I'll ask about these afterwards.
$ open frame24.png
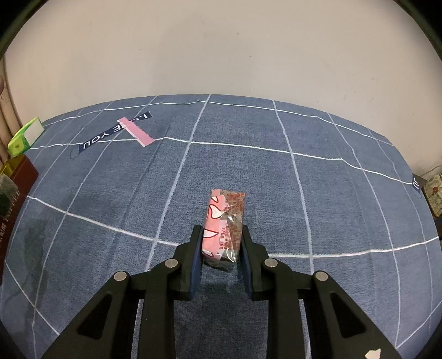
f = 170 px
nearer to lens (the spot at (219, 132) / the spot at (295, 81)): the spot at (219, 132)
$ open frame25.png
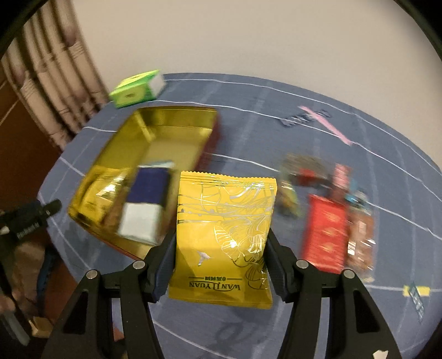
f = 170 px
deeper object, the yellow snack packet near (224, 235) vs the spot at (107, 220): the spot at (107, 220)
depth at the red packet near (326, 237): 16.8 cm
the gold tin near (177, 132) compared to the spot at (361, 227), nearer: the spot at (361, 227)
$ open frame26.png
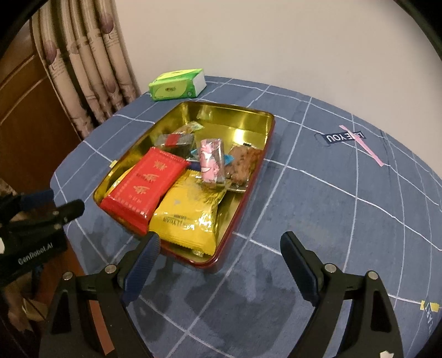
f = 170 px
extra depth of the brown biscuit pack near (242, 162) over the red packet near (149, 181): 3.0 cm
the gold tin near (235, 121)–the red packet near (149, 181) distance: 18.6 cm
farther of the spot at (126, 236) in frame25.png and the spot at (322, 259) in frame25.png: the spot at (126, 236) in frame25.png
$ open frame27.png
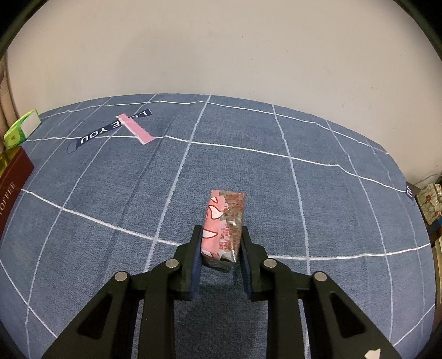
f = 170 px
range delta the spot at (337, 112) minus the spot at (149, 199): 14.4 cm
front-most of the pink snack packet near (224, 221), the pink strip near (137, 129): the pink snack packet
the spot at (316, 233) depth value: 13.6 cm
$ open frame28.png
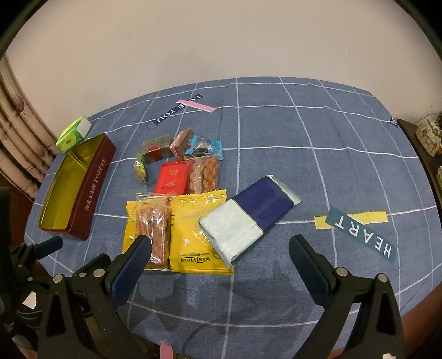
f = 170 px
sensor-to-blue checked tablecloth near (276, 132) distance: 28.3 cm
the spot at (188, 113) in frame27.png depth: 25.5 cm
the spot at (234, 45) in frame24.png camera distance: 23.5 cm
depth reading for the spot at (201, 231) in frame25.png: 10.7 cm
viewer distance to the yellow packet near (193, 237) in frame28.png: 18.6 cm
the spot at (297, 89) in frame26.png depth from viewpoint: 39.4 cm
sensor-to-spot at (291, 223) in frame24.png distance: 13.7 cm
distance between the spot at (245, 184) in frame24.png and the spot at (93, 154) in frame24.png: 21.6 cm
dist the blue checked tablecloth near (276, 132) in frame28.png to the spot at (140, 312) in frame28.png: 35.5 cm
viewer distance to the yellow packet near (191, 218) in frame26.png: 16.4 cm
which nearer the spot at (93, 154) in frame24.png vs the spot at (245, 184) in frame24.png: the spot at (245, 184) in frame24.png
